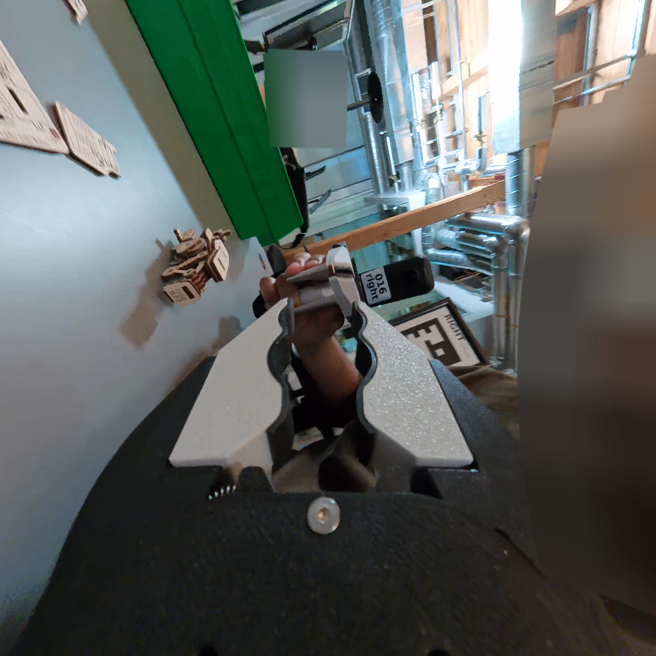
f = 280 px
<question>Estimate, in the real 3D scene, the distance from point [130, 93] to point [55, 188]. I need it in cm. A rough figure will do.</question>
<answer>roughly 17 centimeters</answer>
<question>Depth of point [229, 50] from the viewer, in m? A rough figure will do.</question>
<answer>Roughly 0.30 meters.</answer>
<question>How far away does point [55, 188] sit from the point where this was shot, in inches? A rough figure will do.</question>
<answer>Point [55, 188] sits about 5 inches away.</answer>
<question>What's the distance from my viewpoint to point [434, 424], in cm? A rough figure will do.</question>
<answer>It's roughly 7 centimeters from the lens.</answer>
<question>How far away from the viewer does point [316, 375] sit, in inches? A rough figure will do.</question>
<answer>15 inches.</answer>
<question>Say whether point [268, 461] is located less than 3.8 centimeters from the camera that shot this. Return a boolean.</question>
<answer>false</answer>
